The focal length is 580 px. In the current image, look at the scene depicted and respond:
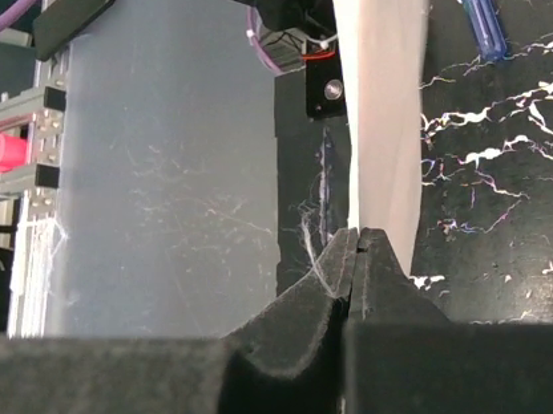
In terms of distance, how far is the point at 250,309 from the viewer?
22.66 inches

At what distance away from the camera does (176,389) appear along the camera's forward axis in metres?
0.034

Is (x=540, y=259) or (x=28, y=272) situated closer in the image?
(x=540, y=259)

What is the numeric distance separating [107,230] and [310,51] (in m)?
0.347

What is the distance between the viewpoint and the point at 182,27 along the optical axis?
704mm

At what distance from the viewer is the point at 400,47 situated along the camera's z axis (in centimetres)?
14.6

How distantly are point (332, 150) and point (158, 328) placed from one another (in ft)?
0.922

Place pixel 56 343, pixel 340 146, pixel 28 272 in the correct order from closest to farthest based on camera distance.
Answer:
pixel 56 343, pixel 340 146, pixel 28 272

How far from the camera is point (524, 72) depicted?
0.419 m

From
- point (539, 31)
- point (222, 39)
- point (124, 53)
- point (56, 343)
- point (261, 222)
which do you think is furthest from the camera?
point (124, 53)

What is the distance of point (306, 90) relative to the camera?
1.837ft

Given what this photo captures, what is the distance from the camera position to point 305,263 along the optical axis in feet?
1.758

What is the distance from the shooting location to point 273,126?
0.586 metres

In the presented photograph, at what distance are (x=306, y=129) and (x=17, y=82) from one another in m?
2.078

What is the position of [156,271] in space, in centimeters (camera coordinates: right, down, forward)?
(-12.7, 6.9, 67.4)

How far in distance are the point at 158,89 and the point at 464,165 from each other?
410 millimetres

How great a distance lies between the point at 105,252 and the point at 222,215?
19.5cm

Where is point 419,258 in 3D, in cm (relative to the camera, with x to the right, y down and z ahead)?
(11.7, 4.2, 46.2)

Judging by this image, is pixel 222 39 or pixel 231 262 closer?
pixel 231 262

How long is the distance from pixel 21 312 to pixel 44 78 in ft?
1.058

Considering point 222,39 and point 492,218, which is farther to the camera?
point 222,39

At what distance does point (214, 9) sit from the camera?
0.670 m

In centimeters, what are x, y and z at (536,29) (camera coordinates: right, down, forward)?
(20.2, -13.9, 41.6)
